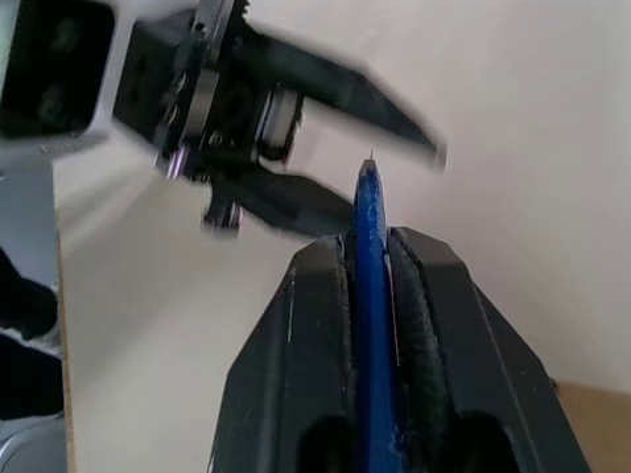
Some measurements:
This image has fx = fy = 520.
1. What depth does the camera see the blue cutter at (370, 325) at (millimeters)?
Maybe 73 millimeters.
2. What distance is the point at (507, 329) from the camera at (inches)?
Close to 3 inches.
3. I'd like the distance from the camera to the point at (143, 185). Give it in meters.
About 0.30 meters from the camera.
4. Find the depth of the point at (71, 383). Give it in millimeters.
263 millimeters, roughly.
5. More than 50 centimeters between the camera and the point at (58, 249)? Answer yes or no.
no
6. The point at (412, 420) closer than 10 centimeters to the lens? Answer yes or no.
yes
